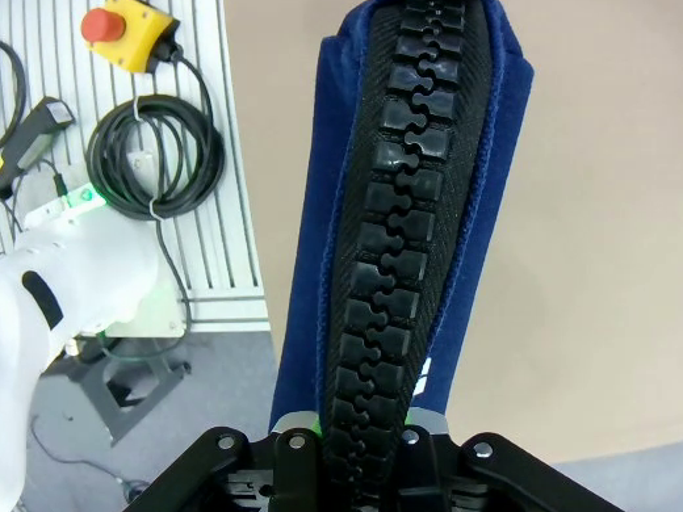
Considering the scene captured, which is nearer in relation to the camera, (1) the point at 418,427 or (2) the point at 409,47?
(2) the point at 409,47

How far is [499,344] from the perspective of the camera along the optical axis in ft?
1.32

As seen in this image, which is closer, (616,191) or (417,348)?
(417,348)

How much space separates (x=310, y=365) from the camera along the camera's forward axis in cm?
13.8

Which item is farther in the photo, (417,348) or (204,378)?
(204,378)

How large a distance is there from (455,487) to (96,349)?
0.62 m

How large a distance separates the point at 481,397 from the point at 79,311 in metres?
0.40

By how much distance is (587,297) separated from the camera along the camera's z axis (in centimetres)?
37.8

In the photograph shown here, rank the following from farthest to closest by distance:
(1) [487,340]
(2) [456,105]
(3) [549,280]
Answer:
(1) [487,340], (3) [549,280], (2) [456,105]

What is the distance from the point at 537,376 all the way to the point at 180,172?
0.43 m

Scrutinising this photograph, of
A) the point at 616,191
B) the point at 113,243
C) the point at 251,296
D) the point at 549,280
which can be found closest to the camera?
the point at 616,191

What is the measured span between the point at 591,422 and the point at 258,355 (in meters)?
1.18

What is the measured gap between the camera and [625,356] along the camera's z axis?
1.278 ft

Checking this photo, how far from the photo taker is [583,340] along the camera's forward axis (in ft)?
1.28

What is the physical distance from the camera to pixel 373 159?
0.09 metres

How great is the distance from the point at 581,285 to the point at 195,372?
139.8cm

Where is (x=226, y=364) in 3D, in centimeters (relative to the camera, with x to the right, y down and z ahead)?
(-37.5, 35.1, 149.8)

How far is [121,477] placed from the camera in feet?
5.84

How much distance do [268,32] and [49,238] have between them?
30.7cm

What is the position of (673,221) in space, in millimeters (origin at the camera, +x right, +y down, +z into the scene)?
(286, -30, 343)

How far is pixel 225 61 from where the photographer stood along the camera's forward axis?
490 millimetres

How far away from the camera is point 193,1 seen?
1.548ft

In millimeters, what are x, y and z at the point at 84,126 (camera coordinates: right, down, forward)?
(-329, -163, 534)
